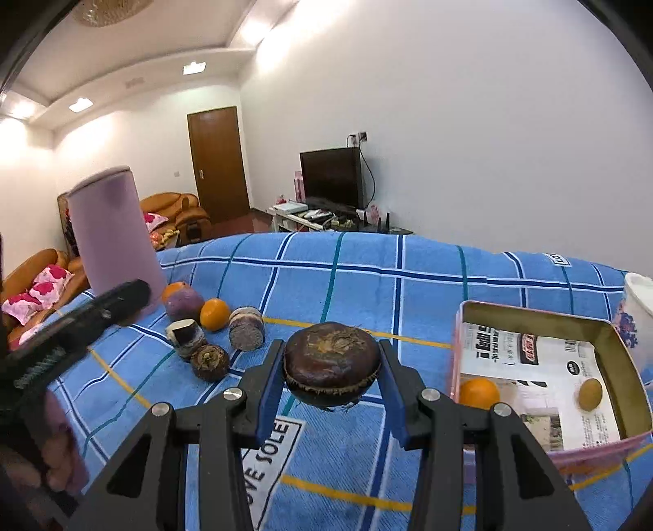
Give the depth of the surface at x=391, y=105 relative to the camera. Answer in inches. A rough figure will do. 50 inches
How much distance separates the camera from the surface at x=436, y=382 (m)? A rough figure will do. 0.19 meters
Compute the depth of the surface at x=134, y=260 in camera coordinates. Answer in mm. 287 millimeters
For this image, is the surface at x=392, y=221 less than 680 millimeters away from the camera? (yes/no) no
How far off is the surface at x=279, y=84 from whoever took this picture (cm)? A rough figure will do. 222 centimeters
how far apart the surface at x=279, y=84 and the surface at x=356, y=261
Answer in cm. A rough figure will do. 304 centimeters
